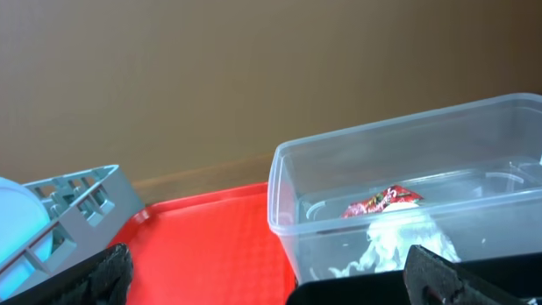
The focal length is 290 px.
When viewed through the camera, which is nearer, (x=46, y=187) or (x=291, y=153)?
(x=291, y=153)

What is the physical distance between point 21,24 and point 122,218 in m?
0.45

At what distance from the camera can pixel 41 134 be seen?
661 mm

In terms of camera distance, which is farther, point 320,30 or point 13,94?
point 13,94

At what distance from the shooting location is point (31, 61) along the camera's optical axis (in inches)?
23.19

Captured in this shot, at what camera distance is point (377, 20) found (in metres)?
0.52

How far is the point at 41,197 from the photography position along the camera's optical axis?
564 mm

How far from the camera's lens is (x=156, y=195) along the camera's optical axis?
1.959 feet

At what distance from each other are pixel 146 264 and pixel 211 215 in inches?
4.65

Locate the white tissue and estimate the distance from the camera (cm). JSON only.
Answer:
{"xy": [402, 237], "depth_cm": 23.3}

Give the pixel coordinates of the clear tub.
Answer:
(280, 198)

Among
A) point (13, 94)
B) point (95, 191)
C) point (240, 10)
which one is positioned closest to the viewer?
point (95, 191)

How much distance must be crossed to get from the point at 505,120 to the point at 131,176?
724 mm

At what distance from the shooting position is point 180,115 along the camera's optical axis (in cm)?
62.0

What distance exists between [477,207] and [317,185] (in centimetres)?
22.3

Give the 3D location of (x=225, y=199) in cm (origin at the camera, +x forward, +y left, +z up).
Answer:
(49.5, 7.9, -8.2)

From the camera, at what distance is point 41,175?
2.331ft

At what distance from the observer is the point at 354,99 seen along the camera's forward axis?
58.4 centimetres

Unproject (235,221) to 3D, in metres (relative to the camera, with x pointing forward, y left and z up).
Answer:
(0.434, 0.054, -0.105)

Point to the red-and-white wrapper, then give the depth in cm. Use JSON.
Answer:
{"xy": [384, 202], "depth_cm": 36.7}
